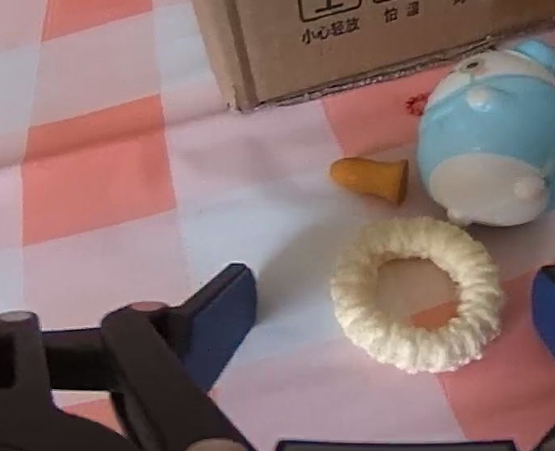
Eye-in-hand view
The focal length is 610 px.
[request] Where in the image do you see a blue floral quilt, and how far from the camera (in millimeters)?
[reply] not in this picture
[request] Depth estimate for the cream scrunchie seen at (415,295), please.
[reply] 155 mm
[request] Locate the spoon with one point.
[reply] not in frame
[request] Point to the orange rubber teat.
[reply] (372,179)
